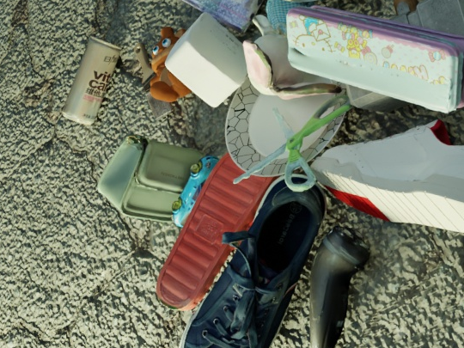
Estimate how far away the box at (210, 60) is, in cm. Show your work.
Edge pixels: (182, 35), (239, 86)
Physical span across the view ~ 10.4 cm
Span in the image = sqrt((239 - 182)**2 + (86 - 35)**2) = 76 px
Focal length ~ 790 px
Distance from the camera = focal length * physical span / span in the image = 790 * 10.4 / 76 = 108.1 cm
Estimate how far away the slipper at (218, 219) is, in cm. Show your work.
Edge pixels: (241, 169), (169, 306)
Physical span across the view ~ 19.7 cm
Span in the image = sqrt((241 - 169)**2 + (306 - 169)**2) = 155 px
Distance from the camera = focal length * physical span / span in the image = 790 * 19.7 / 155 = 100.4 cm
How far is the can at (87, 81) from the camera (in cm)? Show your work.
Edge pixels: (106, 41), (76, 122)
Physical span across the view ~ 13.9 cm
Span in the image = sqrt((106 - 76)**2 + (122 - 41)**2) = 86 px
Distance from the camera = focal length * physical span / span in the image = 790 * 13.9 / 86 = 127.7 cm
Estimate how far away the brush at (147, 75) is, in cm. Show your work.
Edge pixels: (134, 46), (166, 116)
Physical span across the view ~ 11.7 cm
Span in the image = sqrt((166 - 134)**2 + (116 - 46)**2) = 77 px
Distance from the camera = focal length * physical span / span in the image = 790 * 11.7 / 77 = 120.0 cm
